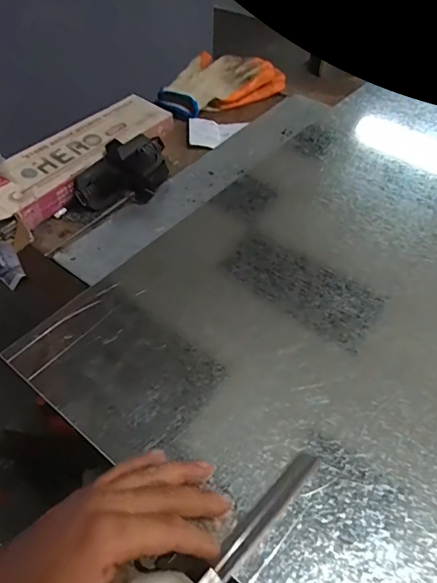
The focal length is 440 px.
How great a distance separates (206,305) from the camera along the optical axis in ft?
1.534

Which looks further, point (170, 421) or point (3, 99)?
point (3, 99)

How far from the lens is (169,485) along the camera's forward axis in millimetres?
308

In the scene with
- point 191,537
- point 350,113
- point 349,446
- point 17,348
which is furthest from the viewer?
point 350,113

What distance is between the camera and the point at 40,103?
1755 mm

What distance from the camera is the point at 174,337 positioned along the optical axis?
0.440 m

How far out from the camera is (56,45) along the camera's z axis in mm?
1700

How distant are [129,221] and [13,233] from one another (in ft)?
0.459

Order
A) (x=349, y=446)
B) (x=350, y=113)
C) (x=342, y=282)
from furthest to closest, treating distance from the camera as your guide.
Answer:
(x=350, y=113), (x=342, y=282), (x=349, y=446)

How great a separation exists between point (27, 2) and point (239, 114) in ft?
4.276

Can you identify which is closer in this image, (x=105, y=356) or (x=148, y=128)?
(x=105, y=356)

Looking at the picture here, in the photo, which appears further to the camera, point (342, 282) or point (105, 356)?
point (342, 282)

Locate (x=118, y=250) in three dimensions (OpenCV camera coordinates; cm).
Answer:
(-12.2, -4.9, 52.8)

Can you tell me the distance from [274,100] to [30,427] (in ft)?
2.705

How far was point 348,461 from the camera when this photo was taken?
36.3 centimetres

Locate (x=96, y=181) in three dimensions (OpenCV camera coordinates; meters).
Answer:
(-0.164, -0.148, 0.584)

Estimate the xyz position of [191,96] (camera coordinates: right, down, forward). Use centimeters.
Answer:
(-4.4, -32.3, 71.8)

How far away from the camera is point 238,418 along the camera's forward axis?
15.33 inches

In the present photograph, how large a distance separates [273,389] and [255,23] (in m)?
1.522

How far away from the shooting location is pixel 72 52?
1.773 m

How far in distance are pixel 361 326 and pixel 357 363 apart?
0.156ft

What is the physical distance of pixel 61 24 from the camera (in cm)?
170.9

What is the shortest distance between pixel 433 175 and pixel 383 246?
7.57 inches
